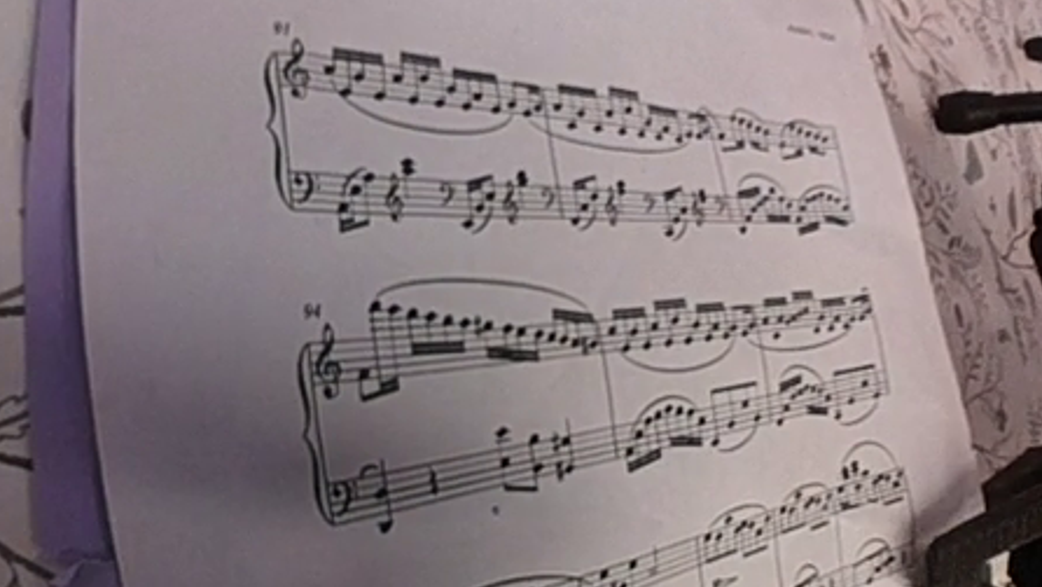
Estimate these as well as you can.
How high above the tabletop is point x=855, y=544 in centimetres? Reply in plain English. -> It's 0.0 centimetres up.
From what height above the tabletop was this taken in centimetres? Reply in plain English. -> It's 10.9 centimetres up.
